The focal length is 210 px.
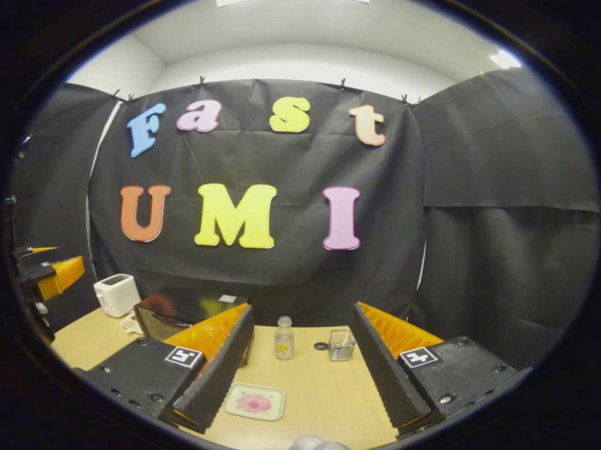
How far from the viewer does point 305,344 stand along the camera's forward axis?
1.997ft

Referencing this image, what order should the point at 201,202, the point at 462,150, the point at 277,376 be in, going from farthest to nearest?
the point at 201,202 → the point at 462,150 → the point at 277,376

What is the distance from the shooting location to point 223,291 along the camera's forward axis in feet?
2.586

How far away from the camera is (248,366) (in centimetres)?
45.4

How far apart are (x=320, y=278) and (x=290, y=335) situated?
0.354 m

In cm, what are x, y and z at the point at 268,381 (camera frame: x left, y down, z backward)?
(8.8, 48.4, -39.4)

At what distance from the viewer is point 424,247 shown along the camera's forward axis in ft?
2.804

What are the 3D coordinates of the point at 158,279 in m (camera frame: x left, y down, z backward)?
(0.635, 0.269, -0.720)

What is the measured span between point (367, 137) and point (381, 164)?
173mm

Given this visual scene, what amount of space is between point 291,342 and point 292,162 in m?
0.775

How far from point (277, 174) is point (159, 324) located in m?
0.774

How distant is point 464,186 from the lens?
56.3cm

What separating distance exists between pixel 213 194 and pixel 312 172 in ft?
1.414

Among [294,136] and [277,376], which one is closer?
[277,376]

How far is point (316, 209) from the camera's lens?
2.764 ft

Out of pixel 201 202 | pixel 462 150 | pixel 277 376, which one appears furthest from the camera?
pixel 201 202

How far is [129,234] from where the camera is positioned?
71.3 centimetres

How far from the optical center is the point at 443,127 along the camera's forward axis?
0.644 meters

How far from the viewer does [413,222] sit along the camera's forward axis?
2.790 ft

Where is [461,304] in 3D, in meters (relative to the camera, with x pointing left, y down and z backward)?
(-0.600, 0.326, -0.521)

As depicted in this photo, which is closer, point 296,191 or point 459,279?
point 459,279

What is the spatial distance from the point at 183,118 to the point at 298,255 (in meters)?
0.955

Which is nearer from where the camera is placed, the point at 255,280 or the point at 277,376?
the point at 277,376
